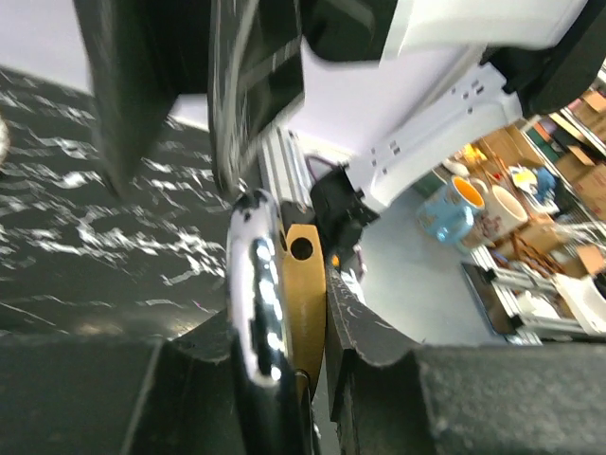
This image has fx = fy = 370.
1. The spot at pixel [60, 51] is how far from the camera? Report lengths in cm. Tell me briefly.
54.7cm, roughly.
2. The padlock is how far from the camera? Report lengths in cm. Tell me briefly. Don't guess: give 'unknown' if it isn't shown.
I'd estimate 11.5cm.
